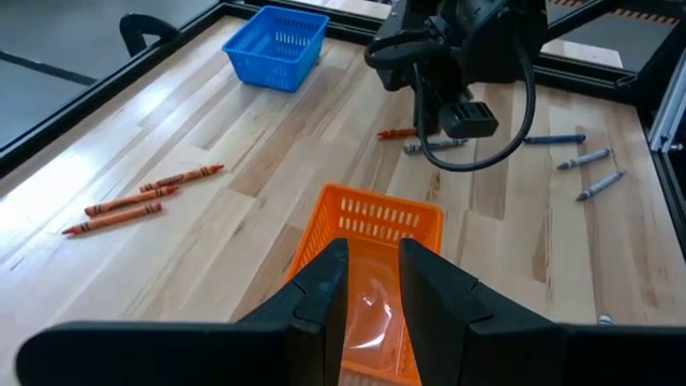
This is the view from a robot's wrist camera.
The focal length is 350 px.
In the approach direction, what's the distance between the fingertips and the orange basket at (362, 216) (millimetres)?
215 millimetres ahead.

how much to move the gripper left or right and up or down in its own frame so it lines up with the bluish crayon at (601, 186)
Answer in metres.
It's 0.298 metres to the right and 0.075 metres down.

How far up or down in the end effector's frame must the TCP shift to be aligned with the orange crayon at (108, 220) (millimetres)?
The gripper should go 88 millimetres down.

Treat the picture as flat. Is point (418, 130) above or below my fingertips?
In the picture, point (418, 130) is above the fingertips.

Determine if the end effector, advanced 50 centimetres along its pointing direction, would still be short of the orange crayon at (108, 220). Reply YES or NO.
NO

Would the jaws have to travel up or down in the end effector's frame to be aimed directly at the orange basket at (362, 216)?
It's down.

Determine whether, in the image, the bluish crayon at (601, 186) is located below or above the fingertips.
In the image, the bluish crayon at (601, 186) is above the fingertips.

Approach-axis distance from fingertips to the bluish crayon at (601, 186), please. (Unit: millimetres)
Approx. 298 millimetres.

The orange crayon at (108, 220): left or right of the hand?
Confirmed: left.

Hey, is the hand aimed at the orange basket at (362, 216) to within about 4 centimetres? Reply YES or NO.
NO

